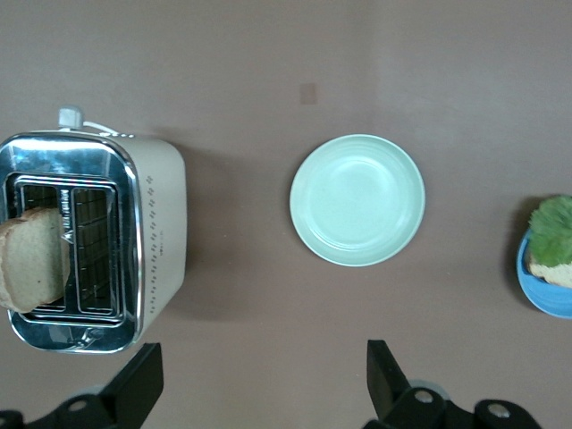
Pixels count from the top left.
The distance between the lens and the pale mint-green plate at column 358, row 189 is 53 cm.
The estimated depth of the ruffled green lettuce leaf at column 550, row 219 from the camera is 51 cm.
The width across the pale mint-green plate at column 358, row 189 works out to 20 cm.
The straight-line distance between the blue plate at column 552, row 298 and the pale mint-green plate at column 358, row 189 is 37 cm.
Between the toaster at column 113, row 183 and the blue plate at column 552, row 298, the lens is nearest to the toaster.
